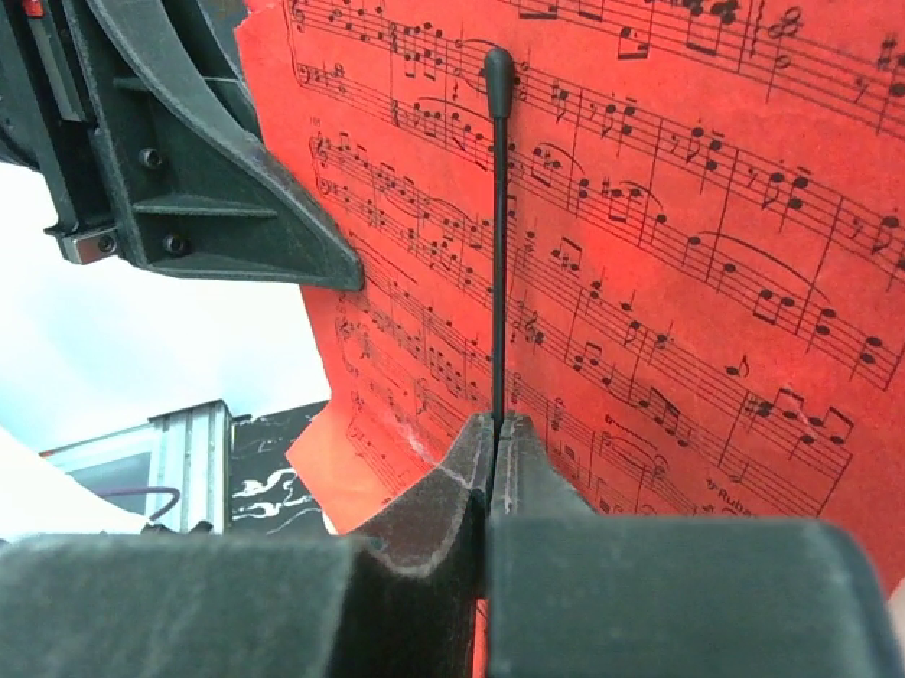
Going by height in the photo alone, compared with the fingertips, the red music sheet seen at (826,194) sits higher.
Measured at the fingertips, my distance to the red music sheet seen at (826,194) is 8.7 cm.
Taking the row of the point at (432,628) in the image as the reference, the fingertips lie above it.
